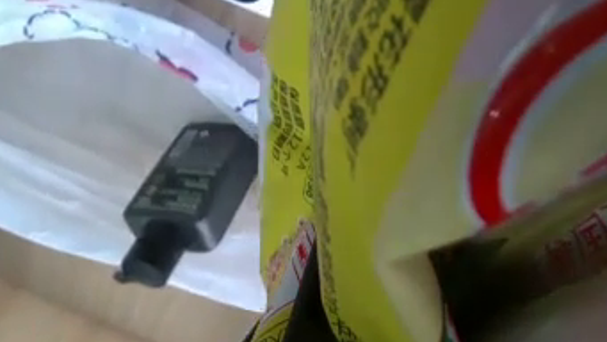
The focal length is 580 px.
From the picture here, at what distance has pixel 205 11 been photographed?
390 millimetres

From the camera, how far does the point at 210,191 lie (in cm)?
40.9

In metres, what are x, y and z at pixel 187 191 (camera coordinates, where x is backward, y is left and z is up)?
(-0.413, 0.079, -0.014)

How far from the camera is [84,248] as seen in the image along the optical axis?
0.45 m

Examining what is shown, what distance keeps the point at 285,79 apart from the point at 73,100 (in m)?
0.41

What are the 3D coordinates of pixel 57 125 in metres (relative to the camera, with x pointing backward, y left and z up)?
(-0.475, 0.189, 0.035)

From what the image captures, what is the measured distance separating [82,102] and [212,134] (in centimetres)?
11.0

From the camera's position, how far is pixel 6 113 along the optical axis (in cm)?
46.7

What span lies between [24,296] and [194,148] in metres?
0.46

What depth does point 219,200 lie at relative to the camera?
0.41 m

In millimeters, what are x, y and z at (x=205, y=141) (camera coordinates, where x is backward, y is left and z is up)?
(-452, 73, 22)

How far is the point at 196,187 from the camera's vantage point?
1.355 ft

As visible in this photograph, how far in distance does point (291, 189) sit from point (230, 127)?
34.7 cm

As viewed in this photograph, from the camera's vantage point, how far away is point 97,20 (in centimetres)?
35.2

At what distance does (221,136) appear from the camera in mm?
452

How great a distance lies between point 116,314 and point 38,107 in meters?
0.39

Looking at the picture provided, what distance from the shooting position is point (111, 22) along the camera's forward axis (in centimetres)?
35.1
